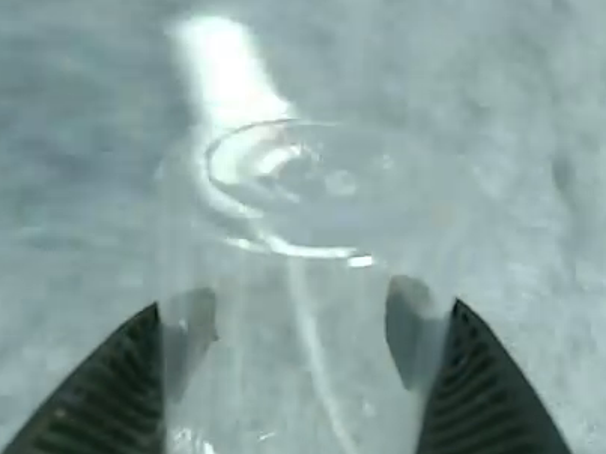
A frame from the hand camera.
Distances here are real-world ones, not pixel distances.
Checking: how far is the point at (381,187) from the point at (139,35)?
71 mm
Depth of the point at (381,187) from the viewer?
166 mm
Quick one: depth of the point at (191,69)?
169 mm
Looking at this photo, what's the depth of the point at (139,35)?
167 mm
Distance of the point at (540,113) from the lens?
170 mm
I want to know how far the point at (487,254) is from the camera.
181 mm
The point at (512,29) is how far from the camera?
164 mm
